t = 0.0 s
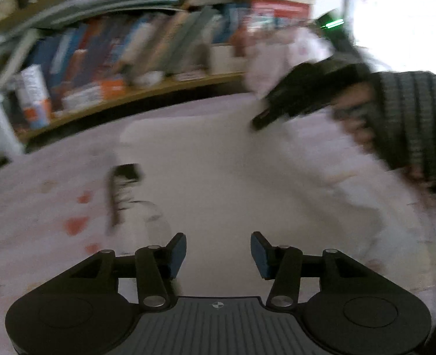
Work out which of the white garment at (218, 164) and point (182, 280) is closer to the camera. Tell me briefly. Should be point (182, 280).
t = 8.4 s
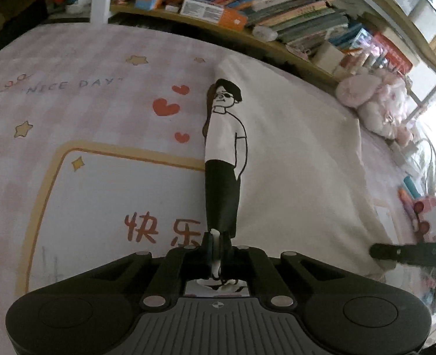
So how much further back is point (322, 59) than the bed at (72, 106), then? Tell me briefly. Just about 24.4 centimeters.
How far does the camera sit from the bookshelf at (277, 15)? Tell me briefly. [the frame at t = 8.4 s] Maybe 41.5 centimeters.
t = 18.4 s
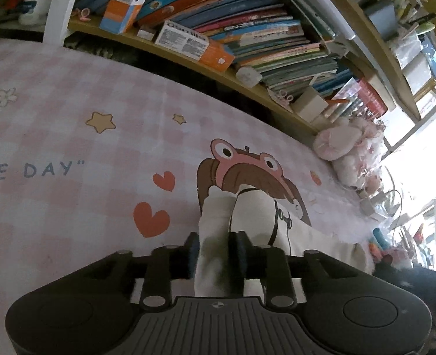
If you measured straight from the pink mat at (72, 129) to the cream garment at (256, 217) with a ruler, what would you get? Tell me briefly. 20.0 centimeters
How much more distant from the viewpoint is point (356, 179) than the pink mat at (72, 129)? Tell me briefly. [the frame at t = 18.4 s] Just about 29.2 centimeters.
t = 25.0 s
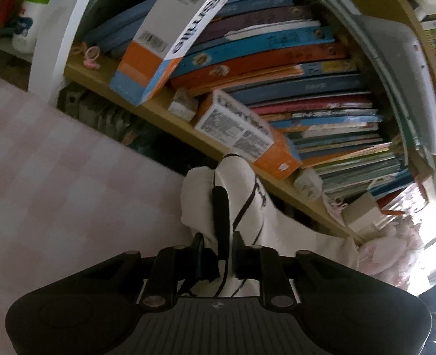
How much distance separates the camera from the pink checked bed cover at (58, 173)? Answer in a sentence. The pink checked bed cover at (58, 173) sits about 14.8 centimeters away.
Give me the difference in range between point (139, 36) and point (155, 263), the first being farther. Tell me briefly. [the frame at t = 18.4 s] About 22.1 centimeters.
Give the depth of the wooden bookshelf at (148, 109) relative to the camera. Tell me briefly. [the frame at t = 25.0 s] Around 21.2 centimeters.
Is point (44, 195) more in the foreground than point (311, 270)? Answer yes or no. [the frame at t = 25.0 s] no
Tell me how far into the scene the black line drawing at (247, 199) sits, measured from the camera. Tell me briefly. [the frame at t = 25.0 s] 18.2 centimeters from the camera.
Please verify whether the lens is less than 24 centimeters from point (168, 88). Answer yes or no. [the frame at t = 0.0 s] no
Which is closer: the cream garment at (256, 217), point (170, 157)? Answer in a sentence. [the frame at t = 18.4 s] That's the cream garment at (256, 217).
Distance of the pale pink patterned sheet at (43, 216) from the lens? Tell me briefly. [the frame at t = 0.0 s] Roughly 24.4 centimeters from the viewpoint.
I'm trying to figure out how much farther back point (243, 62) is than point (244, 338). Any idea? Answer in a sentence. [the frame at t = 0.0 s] That's about 43.8 centimeters.
